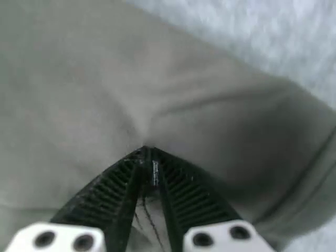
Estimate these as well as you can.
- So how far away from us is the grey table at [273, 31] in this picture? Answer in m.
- I'd say 0.108 m.
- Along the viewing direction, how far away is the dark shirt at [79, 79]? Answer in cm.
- The dark shirt at [79, 79] sits about 11.6 cm away.
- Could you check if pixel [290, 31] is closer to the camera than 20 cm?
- Yes
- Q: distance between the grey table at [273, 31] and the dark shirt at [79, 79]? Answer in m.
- Roughly 0.093 m.
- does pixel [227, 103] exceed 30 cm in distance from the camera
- No
